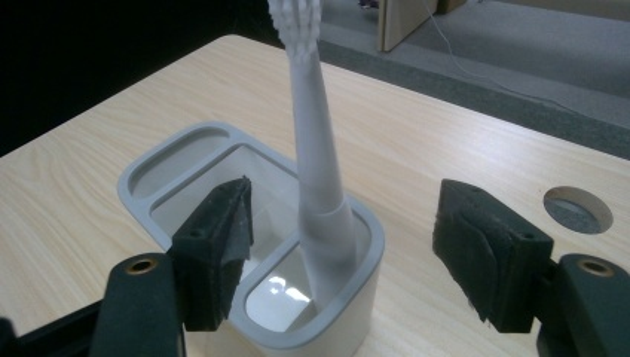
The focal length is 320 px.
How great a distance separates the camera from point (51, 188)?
350 mm

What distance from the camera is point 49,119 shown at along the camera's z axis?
30.23 inches

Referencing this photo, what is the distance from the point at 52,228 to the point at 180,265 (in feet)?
1.105

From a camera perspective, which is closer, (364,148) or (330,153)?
(330,153)

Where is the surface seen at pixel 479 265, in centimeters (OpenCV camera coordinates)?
(4.0, 2.1, 7.7)

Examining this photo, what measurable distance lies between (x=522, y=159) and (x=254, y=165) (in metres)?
0.264

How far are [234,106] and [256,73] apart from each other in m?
0.078

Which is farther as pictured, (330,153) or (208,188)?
(208,188)

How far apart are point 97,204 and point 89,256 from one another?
0.204 ft

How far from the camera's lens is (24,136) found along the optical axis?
0.737 m

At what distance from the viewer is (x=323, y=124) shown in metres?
0.098

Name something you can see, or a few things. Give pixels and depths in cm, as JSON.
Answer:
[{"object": "toothbrush", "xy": [317, 170], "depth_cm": 10.4}]

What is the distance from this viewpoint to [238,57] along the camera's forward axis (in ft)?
1.650

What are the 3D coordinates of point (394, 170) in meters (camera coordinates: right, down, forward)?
(0.079, -0.008, 0.320)

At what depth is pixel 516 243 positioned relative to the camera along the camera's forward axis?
2.59 inches

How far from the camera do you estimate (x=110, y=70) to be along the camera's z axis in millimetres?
856

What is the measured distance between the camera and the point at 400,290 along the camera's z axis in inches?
9.53

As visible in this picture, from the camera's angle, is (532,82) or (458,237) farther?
(532,82)
